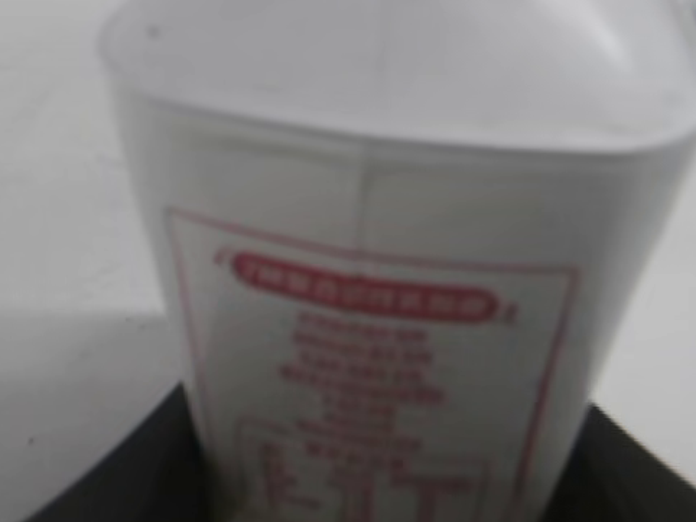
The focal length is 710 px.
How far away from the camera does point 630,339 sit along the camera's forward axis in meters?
0.164

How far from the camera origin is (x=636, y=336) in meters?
0.165

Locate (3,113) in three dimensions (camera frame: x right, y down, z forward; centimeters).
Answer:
(-9.3, -4.0, 19.2)

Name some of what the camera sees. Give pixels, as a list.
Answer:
- bottle (400, 255)

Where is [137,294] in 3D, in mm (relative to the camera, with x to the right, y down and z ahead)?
(-46, 7, 156)

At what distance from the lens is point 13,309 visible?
15.0cm

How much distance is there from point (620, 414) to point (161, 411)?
96mm

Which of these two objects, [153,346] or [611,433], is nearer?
[611,433]

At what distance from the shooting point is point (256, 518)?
100 millimetres

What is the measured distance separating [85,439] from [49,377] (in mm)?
16

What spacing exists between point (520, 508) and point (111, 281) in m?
0.101

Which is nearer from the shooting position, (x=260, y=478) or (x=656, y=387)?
(x=260, y=478)

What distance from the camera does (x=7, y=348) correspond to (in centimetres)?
14.3

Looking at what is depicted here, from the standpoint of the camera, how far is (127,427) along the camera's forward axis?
0.445 ft

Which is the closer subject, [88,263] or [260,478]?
[260,478]

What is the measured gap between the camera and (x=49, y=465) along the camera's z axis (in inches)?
5.09

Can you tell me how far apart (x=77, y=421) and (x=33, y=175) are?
0.071 metres

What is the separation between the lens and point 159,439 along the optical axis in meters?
0.096
